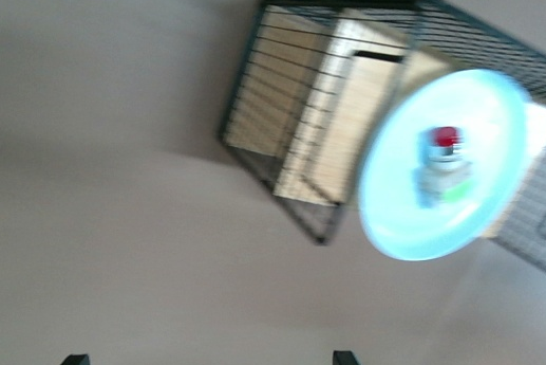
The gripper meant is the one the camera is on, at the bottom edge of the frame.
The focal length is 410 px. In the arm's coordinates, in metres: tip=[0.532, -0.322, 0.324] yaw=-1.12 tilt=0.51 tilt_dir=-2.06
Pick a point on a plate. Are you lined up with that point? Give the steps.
Plate: pixel (482, 102)
Spot straight below the gripper: (132, 128)
Gap right in the image: about 0.294 m
Gap up in the image: about 0.039 m
Image right, in the arm's axes = (cos(yaw), sin(yaw)) = (cos(-1.12), sin(-1.12)) = (0.436, -0.900)
Image up, in the arm's axes = (-sin(yaw), cos(yaw)) = (0.900, 0.436)
Move = gap right * image right + gap up * image up = 0.294 * (0.436, -0.900) + 0.039 * (0.900, 0.436) = (0.163, -0.248) m
Goal = tip + move = (0.532, -0.322) + (0.163, -0.248) = (0.695, -0.570) m
Length of the move = sqrt(0.163^2 + (-0.248)^2) = 0.297 m
Lined up (within 0.02 m)? 0.297 >= 0.02, so no
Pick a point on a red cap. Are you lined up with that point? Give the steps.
Red cap: pixel (446, 135)
Spot straight below the gripper: (132, 128)
Gap right in the image: about 0.246 m
Gap up in the image: about 0.017 m
Image right, in the arm's axes = (cos(yaw), sin(yaw)) = (cos(-1.12), sin(-1.12)) = (0.436, -0.900)
Image up, in the arm's axes = (-sin(yaw), cos(yaw)) = (0.900, 0.436)
Move = gap right * image right + gap up * image up = 0.246 * (0.436, -0.900) + 0.017 * (0.900, 0.436) = (0.123, -0.214) m
Goal = tip + move = (0.532, -0.322) + (0.123, -0.214) = (0.655, -0.536) m
Length of the move = sqrt(0.123^2 + (-0.214)^2) = 0.247 m
Lined up (within 0.02 m)? 0.247 >= 0.02, so no
